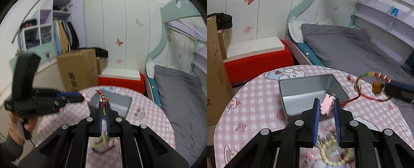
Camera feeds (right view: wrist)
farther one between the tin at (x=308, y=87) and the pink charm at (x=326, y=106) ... tin
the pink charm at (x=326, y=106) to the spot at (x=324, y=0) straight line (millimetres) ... 1579
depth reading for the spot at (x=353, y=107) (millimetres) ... 308
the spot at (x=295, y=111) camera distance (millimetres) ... 272
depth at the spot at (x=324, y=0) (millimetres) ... 1213
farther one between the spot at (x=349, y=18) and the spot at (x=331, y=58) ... spot at (x=349, y=18)
